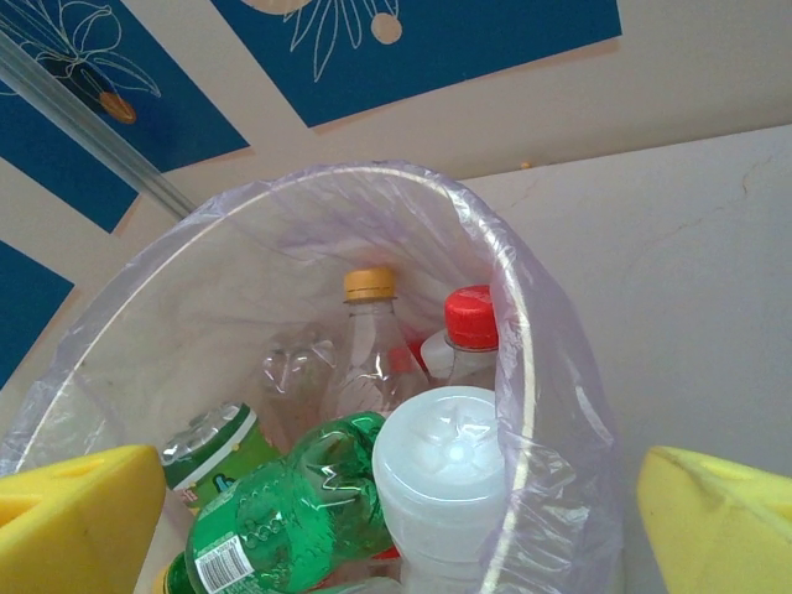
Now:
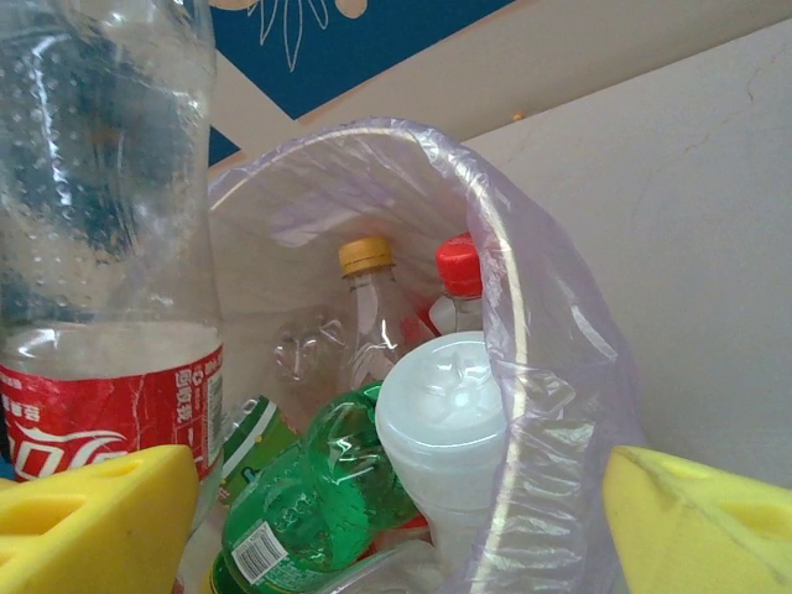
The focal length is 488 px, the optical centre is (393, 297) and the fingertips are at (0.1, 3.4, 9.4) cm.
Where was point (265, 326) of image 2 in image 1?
[257, 334]
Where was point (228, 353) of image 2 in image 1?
[216, 355]
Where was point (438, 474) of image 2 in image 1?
[428, 525]
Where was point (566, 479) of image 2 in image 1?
[558, 556]
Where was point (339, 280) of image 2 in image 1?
[339, 302]
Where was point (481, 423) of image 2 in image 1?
[475, 482]
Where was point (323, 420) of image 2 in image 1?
[311, 444]
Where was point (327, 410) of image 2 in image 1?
[316, 434]
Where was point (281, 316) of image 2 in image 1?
[274, 326]
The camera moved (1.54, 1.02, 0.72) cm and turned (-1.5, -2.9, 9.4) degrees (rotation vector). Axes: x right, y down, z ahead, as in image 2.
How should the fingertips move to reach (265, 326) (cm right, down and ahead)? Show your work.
Same point in image 1: (257, 334)
Lens distortion: small
Without the rotation = (257, 334) rotated by (1.5, 2.9, -9.4) degrees = (290, 340)
Parallax in x = 290 - 265 = 25 px
Pixels from centre = 290 - 393 = -103 px
Depth = (focal length * move right - pixels from centre * move ahead) / parallax = (488 * 1.54 - (-103) * 0.72) / 25 = (751.52 - (-74.16)) / 25 = 825.68 / 25 = 33.0 cm
Right of the camera = (x - centre x) * depth / focal length = (265 - 393) * 33.0 / 488 = -8.7 cm
Down from the camera = (y - centre y) * depth / focal length = (326 - 297) * 33.0 / 488 = 2.0 cm
From the fingertips = (right, down, depth) - fingertips = (-8.7, 2.0, 33.0) - (0.1, 3.4, 9.4) = (-8.8, -1.4, 23.6) cm
Between the fingers? no
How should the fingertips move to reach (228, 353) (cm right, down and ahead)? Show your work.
Same point in image 1: (216, 355)
Lens distortion: small
Without the rotation = (216, 355) rotated by (1.5, 2.9, -9.4) degrees = (254, 367)
Parallax in x = 254 - 228 = 26 px
Pixels from centre = 254 - 393 = -139 px
Depth = (focal length * move right - pixels from centre * move ahead) / parallax = (488 * 1.54 - (-139) * 0.72) / 26 = (751.52 - (-100.08)) / 26 = 851.6 / 26 = 32.8 cm
Right of the camera = (x - centre x) * depth / focal length = (228 - 393) * 32.8 / 488 = -11.1 cm
Down from the camera = (y - centre y) * depth / focal length = (353 - 297) * 32.8 / 488 = 3.8 cm
From the fingertips = (right, down, depth) - fingertips = (-11.1, 3.8, 32.8) - (0.1, 3.4, 9.4) = (-11.2, 0.4, 23.4) cm
Between the fingers? no
